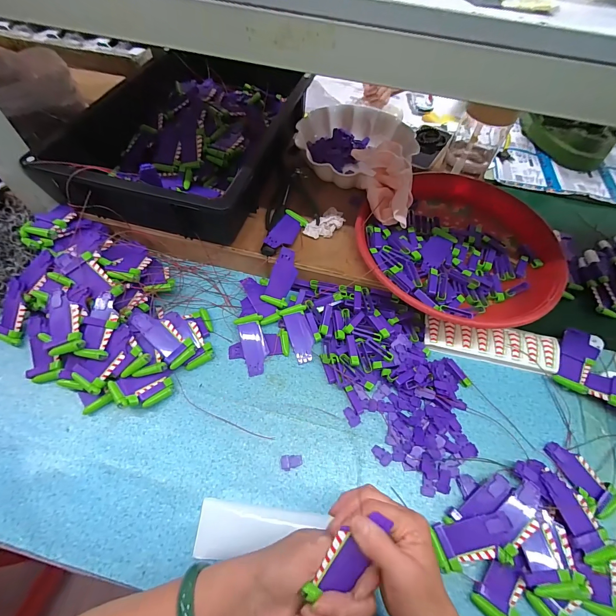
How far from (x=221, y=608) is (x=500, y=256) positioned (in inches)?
21.85

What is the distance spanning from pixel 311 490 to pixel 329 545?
12.0 centimetres

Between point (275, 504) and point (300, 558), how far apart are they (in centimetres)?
11.7

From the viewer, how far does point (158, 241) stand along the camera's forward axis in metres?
0.52

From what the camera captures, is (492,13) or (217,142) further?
(217,142)

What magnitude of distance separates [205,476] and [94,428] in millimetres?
161

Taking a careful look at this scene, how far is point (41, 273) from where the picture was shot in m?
0.45

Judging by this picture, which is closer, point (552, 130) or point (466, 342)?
point (466, 342)

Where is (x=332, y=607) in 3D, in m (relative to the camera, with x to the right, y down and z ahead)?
(0.020, 0.241, 0.246)

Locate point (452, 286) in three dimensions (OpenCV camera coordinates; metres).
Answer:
(0.214, -0.031, 0.458)

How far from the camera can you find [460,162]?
1.943 ft

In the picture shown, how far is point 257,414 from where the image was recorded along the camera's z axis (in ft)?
1.39

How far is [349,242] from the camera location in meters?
0.52

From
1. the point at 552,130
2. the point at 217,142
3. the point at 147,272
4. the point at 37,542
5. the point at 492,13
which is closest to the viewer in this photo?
the point at 492,13

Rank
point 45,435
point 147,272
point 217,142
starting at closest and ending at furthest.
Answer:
point 45,435 < point 147,272 < point 217,142

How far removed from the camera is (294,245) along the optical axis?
1.659 feet

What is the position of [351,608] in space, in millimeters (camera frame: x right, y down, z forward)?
(35, 243, 246)

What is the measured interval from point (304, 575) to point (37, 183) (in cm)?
59.9

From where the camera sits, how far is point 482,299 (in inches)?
17.66

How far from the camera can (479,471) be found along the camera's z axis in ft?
1.29

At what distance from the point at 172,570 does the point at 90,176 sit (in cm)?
48.9

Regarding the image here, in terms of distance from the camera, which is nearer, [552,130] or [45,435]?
[45,435]

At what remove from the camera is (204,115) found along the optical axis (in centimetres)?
58.7
